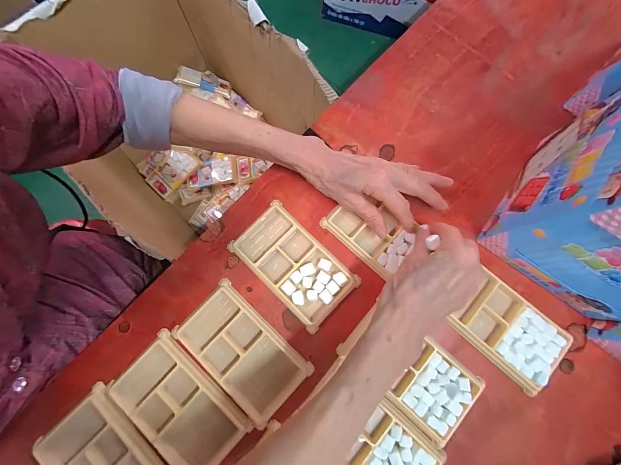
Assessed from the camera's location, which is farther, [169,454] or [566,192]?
[169,454]

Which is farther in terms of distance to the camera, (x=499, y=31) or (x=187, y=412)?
(x=499, y=31)

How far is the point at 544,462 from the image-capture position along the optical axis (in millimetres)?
264

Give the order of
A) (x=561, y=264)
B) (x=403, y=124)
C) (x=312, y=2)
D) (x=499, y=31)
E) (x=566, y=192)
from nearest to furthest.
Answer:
(x=566, y=192) < (x=561, y=264) < (x=403, y=124) < (x=499, y=31) < (x=312, y=2)

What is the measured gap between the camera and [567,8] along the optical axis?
0.393 m

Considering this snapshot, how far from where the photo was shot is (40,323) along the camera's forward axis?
11.08 inches

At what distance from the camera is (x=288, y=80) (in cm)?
54.3

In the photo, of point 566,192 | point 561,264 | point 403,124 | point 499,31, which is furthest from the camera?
point 499,31

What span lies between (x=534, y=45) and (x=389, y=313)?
0.448 metres

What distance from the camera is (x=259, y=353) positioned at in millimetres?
286

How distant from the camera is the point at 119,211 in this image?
0.438 metres

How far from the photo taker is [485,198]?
32.4cm

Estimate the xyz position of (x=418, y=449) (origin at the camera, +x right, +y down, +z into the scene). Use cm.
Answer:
(10.4, 21.0, 25.5)

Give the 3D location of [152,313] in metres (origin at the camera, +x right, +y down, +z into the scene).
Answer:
(-0.174, 0.090, 0.291)

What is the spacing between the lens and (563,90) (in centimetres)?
35.7

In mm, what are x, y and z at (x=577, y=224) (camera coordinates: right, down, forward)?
(200, -6, 198)

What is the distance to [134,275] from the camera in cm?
37.8

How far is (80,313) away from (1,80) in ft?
0.780

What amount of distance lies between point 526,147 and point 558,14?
24.4 cm

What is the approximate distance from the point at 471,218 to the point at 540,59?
26.5 cm

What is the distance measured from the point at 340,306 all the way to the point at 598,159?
0.255m

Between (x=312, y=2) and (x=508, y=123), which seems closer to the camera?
(x=508, y=123)

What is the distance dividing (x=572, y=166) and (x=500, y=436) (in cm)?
27.5
